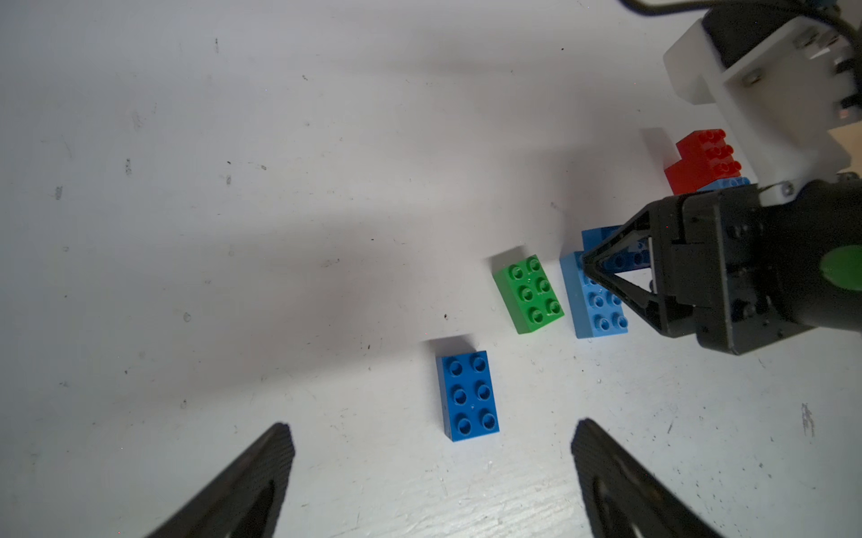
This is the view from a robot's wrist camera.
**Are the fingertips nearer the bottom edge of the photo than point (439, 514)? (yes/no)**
no

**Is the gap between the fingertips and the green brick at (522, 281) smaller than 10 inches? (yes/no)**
yes

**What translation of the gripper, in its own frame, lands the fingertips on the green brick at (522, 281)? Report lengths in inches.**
2.7 inches to the right, 1.0 inches down and 5.2 inches forward

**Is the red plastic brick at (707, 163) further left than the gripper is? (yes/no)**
no

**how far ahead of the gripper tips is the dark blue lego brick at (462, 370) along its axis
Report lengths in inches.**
about 3.3 inches

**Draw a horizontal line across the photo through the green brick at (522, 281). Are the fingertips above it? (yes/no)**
no

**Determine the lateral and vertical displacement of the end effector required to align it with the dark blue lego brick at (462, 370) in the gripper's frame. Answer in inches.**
0.9 inches to the right and 2.3 inches down

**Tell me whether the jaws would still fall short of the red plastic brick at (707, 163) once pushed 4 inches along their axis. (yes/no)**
yes

